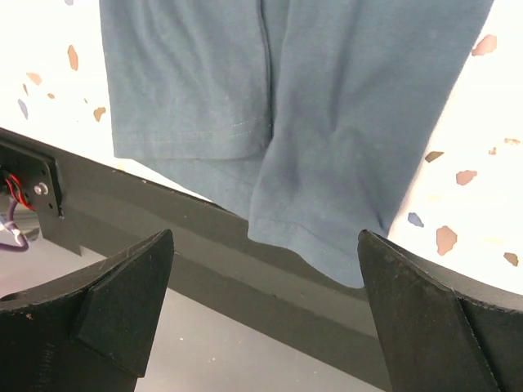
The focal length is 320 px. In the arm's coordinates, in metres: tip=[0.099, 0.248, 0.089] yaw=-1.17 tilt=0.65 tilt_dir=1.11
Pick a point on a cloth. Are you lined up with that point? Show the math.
Cloth: pixel (292, 110)
Going straight down, the gripper lands at: (319, 185)
Offset right in the image ≈ -0.020 m
Offset up in the image ≈ 0.049 m
Image right, in the arm's axes = (cos(yaw), sin(yaw)) = (cos(-1.17), sin(-1.17)) = (0.390, -0.921)
Image up, in the arm's axes = (-sin(yaw), cos(yaw)) = (0.921, 0.390)
Move = offset right × image right + offset up × image up = -0.020 × (0.390, -0.921) + 0.049 × (0.921, 0.390) = (0.037, 0.038) m
Goal = tip + move = (0.099, 0.248) + (0.037, 0.038) = (0.136, 0.286) m
Distance to move = √(0.037² + 0.038²) = 0.053 m
Lined up (within 0.02 m)? 0.053 ≥ 0.02, so no
